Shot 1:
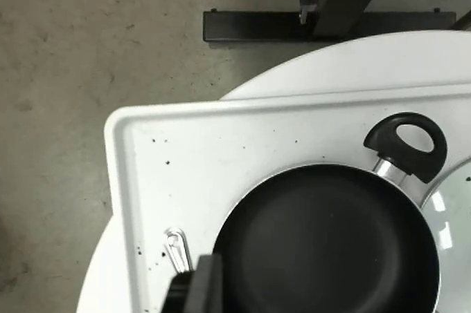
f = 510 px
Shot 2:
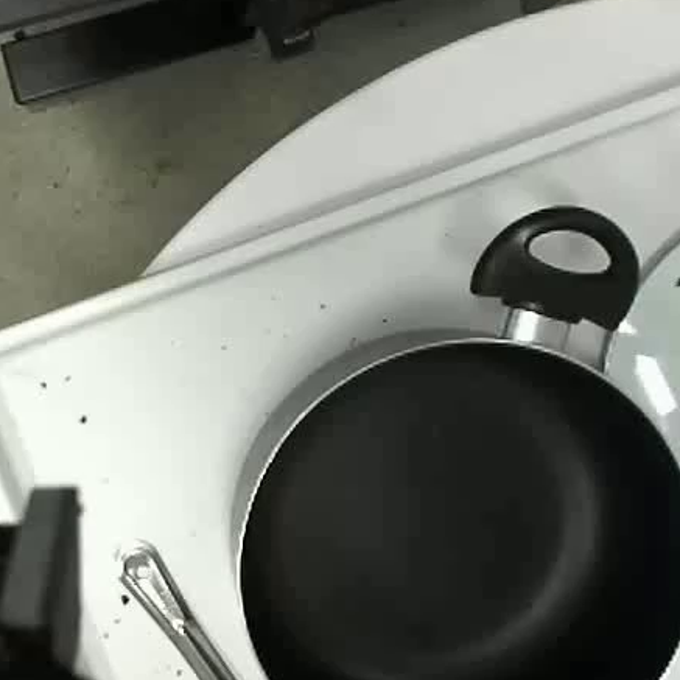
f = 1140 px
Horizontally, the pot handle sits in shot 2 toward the right.
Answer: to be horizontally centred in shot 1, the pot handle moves left.
